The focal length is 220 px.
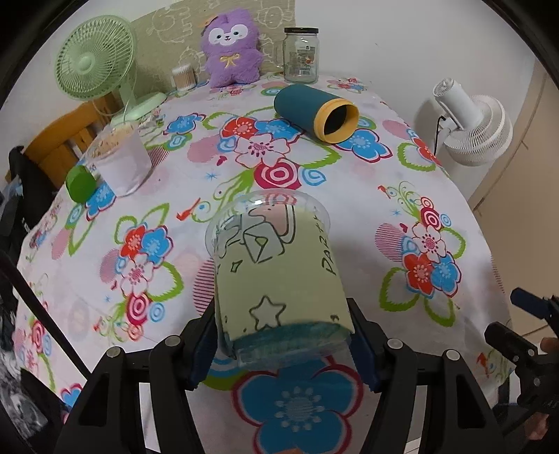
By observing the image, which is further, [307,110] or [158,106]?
[158,106]

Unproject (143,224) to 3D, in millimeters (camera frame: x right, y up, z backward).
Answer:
(-145, 21, -192)

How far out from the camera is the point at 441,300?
139 millimetres

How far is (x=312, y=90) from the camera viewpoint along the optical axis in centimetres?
22.3

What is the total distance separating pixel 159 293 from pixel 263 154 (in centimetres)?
18.3

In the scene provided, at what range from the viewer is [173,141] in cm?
27.2

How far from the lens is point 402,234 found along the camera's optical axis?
0.558 feet

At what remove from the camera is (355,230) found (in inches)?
6.96

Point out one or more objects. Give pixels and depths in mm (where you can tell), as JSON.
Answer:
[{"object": "clear plastic cup", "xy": [275, 280]}, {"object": "glass jar", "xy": [300, 55]}, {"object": "flowered tablecloth", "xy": [384, 215], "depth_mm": 184}]

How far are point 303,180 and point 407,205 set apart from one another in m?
0.111

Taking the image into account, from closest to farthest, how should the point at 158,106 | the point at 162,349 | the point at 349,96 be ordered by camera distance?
the point at 162,349, the point at 349,96, the point at 158,106

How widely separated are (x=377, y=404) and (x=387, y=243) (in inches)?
5.09

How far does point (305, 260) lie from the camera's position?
0.085m

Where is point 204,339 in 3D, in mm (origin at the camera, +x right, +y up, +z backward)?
(-32, -39, -78)

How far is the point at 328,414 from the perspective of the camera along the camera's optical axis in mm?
106

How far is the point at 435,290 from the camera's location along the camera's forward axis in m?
0.144

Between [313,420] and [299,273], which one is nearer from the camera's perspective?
[299,273]

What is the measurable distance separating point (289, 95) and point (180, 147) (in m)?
0.166
